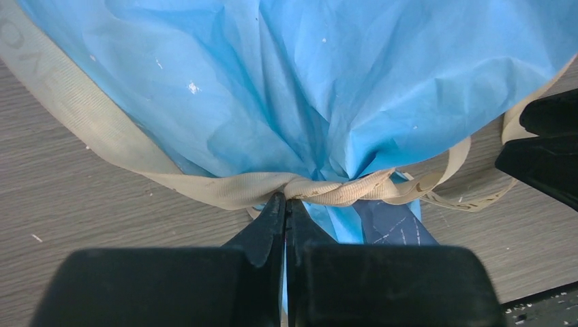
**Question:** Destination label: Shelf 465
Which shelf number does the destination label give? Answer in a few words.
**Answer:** Shelf 465

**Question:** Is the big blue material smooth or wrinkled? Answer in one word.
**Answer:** Wrinkled

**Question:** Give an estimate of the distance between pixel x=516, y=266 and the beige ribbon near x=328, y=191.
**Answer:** Approx. 23.3 centimetres

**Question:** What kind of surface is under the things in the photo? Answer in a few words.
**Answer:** A grey-brown, wood-look surface

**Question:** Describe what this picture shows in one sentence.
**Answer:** A black gripper is at a beige strap bunched against wrinkled blue material, over a grey-brown wood-look surface.

